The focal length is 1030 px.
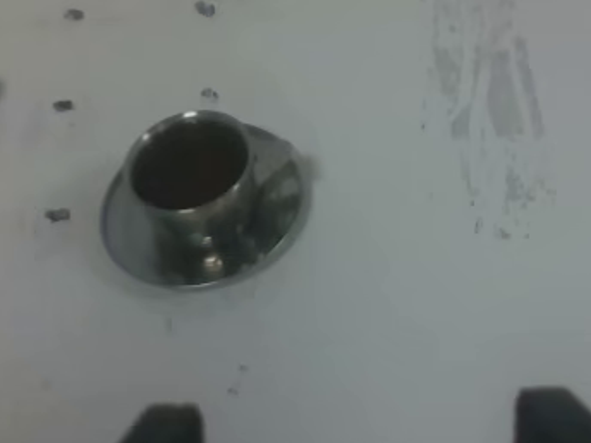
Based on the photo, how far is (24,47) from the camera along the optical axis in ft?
1.87

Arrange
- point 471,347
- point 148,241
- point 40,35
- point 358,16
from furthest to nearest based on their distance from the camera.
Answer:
point 40,35, point 358,16, point 148,241, point 471,347

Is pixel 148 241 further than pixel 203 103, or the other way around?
pixel 203 103

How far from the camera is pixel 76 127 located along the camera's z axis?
0.52m

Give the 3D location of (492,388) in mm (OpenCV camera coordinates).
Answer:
(75, 64, 398)

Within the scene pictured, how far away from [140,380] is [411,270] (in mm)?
121

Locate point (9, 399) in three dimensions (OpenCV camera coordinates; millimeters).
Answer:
(-118, 73, 433)

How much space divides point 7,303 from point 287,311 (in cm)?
12.7

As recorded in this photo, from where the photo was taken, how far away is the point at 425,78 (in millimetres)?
503

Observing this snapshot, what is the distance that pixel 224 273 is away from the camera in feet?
1.46

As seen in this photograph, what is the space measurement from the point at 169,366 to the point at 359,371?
0.08 m

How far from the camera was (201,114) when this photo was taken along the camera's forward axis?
0.46 meters

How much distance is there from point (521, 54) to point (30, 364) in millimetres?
270

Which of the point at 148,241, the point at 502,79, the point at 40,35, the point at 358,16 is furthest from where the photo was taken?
the point at 40,35

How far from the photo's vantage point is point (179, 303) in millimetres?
447

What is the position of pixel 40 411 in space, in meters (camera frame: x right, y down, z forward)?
(-0.103, 0.077, 0.426)

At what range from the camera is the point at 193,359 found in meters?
0.43

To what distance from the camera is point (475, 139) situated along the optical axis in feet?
1.55

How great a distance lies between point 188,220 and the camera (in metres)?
0.43

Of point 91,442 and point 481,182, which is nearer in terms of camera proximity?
point 91,442

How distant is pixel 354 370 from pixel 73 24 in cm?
27.6

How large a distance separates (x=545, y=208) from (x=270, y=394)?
5.60 inches
